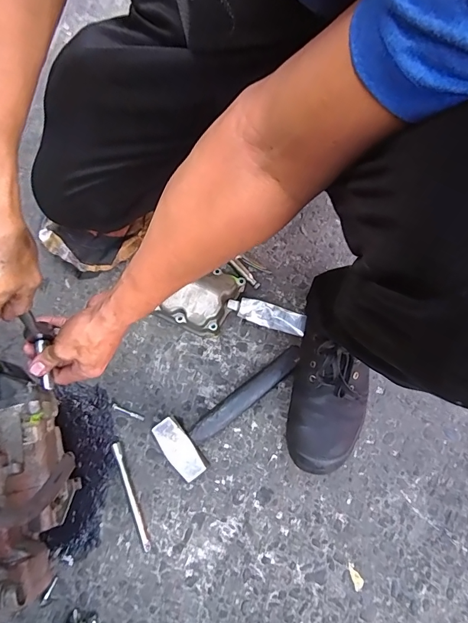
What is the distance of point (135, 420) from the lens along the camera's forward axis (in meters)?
0.597

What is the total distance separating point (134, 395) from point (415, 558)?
0.465 metres

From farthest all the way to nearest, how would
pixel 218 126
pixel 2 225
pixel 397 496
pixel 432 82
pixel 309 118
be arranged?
pixel 397 496 → pixel 2 225 → pixel 218 126 → pixel 309 118 → pixel 432 82

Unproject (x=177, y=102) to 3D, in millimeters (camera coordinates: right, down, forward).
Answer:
(-61, -233, 445)

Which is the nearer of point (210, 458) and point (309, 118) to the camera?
point (309, 118)

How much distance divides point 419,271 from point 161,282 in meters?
0.269

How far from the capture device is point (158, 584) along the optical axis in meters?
0.530

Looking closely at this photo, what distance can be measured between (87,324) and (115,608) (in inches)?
15.08

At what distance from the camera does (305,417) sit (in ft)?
1.734

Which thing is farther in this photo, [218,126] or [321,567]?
[321,567]

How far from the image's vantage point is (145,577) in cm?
53.4

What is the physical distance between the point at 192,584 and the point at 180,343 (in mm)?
332

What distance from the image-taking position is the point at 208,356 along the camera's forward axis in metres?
0.622

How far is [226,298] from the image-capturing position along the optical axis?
0.616 meters

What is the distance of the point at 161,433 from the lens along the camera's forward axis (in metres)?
0.552

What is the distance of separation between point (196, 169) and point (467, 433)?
0.544 meters

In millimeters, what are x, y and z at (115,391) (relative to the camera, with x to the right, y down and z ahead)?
(-177, 122, 612)

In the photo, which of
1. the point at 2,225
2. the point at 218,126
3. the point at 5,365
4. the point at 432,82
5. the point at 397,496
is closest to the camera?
the point at 432,82

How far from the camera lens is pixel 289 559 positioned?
0.530 metres

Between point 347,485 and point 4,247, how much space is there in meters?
0.513

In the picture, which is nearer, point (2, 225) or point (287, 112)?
point (287, 112)

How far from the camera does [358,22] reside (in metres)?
0.169

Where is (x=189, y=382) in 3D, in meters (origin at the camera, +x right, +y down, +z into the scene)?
(-0.066, 0.110, 0.611)
